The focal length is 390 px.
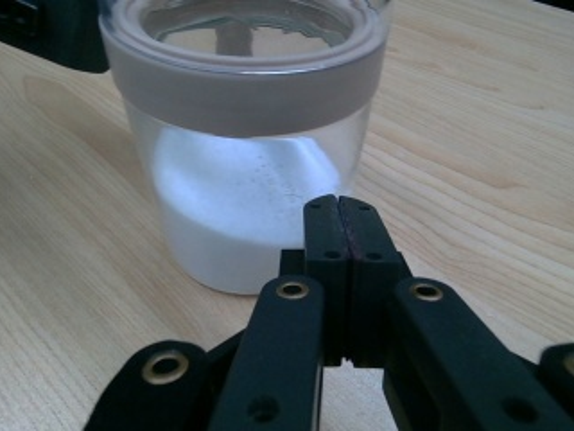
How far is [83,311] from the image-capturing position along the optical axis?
145mm

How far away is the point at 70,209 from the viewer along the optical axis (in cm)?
17.9

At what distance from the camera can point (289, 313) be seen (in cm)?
6.7

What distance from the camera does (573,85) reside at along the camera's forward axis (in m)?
0.285

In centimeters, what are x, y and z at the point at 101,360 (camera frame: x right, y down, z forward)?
(-6.2, 4.8, 13.3)

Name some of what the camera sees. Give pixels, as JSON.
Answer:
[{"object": "jar", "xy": [239, 162]}]

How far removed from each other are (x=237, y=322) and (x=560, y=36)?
0.399 metres

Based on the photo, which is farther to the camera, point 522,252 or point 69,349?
point 522,252

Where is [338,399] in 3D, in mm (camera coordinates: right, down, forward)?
(17, 60, 126)

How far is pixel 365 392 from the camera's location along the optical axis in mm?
128

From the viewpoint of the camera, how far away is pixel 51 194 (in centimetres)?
18.5

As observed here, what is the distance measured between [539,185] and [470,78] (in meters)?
0.118

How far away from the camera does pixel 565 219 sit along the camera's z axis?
187 mm

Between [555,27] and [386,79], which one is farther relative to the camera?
[555,27]

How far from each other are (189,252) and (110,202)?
59 millimetres

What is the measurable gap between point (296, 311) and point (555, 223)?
0.578ft

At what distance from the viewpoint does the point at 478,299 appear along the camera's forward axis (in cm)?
15.4

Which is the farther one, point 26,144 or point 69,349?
point 26,144
